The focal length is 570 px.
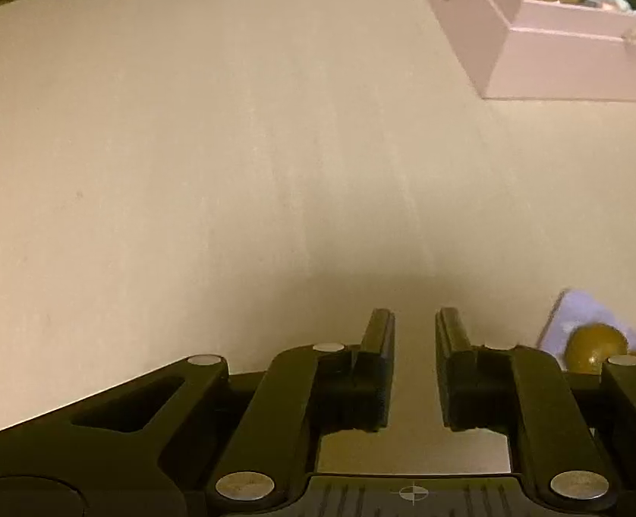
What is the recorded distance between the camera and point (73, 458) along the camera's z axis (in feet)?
0.227

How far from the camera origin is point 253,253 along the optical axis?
0.235m

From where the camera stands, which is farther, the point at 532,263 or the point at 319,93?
the point at 319,93

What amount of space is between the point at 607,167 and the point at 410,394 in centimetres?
18.1

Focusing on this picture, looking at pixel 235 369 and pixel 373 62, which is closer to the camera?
pixel 235 369

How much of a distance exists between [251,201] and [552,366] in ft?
0.585

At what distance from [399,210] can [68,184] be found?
0.152 m

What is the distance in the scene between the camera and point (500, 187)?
27.1 cm

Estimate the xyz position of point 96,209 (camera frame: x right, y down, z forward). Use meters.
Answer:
(-0.097, -0.019, 0.238)

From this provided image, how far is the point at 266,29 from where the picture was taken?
0.321 metres

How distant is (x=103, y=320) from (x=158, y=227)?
0.157 ft

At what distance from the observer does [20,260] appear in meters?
0.220

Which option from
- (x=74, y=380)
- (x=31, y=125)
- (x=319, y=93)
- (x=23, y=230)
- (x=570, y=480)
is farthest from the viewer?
(x=319, y=93)

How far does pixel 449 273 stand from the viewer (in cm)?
24.1

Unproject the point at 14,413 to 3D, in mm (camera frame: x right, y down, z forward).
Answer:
(-113, 59, 185)

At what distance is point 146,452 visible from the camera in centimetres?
7.2

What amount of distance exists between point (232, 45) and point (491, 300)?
200 millimetres

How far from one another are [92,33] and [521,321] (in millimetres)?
280

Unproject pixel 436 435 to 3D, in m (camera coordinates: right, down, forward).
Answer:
(0.041, 0.065, 0.201)

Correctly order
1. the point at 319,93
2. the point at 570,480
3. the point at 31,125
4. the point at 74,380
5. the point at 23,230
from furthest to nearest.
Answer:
1. the point at 319,93
2. the point at 31,125
3. the point at 23,230
4. the point at 74,380
5. the point at 570,480

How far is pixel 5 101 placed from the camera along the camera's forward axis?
26.7 centimetres

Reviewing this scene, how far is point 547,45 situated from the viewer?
27.7 cm

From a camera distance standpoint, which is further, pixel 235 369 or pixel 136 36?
pixel 136 36
